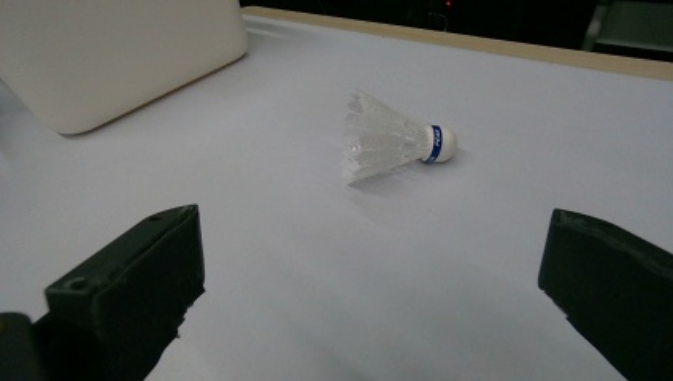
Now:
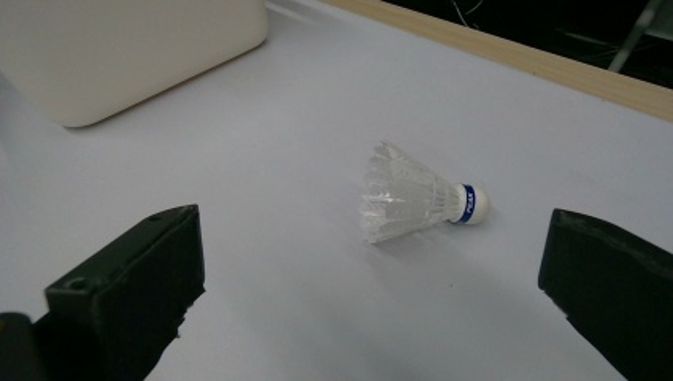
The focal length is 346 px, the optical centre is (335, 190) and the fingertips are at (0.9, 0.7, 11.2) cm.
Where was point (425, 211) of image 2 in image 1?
[397, 150]
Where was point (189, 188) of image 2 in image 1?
[184, 173]
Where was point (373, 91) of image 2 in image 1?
[347, 79]
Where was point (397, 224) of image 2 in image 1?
[373, 164]
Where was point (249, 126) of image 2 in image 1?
[237, 117]
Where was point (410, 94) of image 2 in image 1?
[380, 77]
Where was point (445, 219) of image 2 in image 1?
[417, 158]
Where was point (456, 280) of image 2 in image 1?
[434, 206]
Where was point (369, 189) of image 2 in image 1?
[346, 146]
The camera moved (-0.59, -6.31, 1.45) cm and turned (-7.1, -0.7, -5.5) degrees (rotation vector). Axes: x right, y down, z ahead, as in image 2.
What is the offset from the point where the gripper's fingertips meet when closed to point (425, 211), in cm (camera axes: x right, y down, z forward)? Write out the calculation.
In image 1: (397, 150)
Lens distortion: small
With the camera's turn undone = (397, 150) rotated by (7.1, 0.7, 5.5) degrees = (408, 112)
Disparity in y = 112 − 211 = -99 px
Pixels from centre = 112 − 190 = -78 px
Depth = (focal length × move down − pixels from centre × move ahead) / disparity = (346 × (-6.31) − (-78) × 1.45) / (-99) = (-2183.26 − (-113.1)) / (-99) = -2070.16 / (-99) = 20.9 cm
Right of the camera = (x − centre x) × depth / focal length = (425 − 335) × 20.9 / 346 = 5.4 cm
Down from the camera = (y − centre y) × depth / focal length = (211 − 190) × 20.9 / 346 = 1.3 cm
Offset = (right, down, depth) − fingertips = (5.4, 1.3, 20.9) − (0.9, 0.7, 11.2) = (4.5, 0.6, 9.7) cm
Between the fingers? no
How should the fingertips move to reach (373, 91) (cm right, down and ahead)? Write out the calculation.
In image 1: (347, 79)
Lens distortion: small
With the camera's turn undone = (347, 79) rotated by (7.1, 0.7, 5.5) degrees = (365, 31)
Disparity in y = 31 − 91 = -60 px
Pixels from centre = 31 − 190 = -159 px
Depth = (focal length × move down − pixels from centre × move ahead) / disparity = (346 × (-6.31) − (-159) × 1.45) / (-60) = (-2183.26 − (-230.55)) / (-60) = -1952.71 / (-60) = 32.5 cm
Right of the camera = (x − centre x) × depth / focal length = (373 − 335) × 32.5 / 346 = 3.6 cm
Down from the camera = (y − centre y) × depth / focal length = (91 − 190) × 32.5 / 346 = -9.3 cm
Offset = (right, down, depth) − fingertips = (3.6, -9.3, 32.5) − (0.9, 0.7, 11.2) = (2.7, -10.0, 21.3) cm
Between the fingers? no
